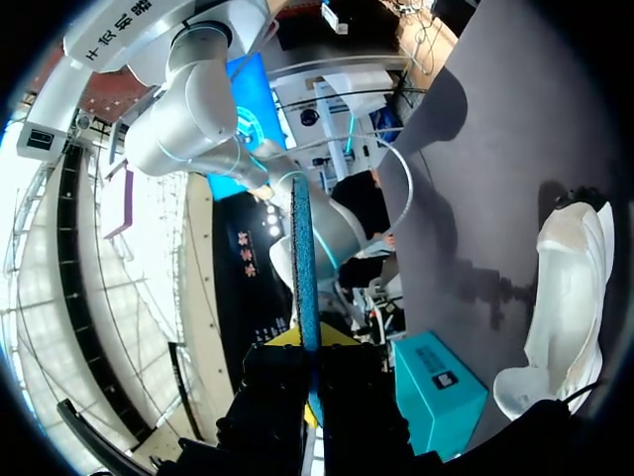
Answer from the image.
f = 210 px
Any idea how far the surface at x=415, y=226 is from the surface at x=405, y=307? approximately 444 mm
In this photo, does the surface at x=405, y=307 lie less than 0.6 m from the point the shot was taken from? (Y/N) N
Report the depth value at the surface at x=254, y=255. approximately 5463 mm
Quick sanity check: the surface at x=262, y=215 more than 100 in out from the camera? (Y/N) Y
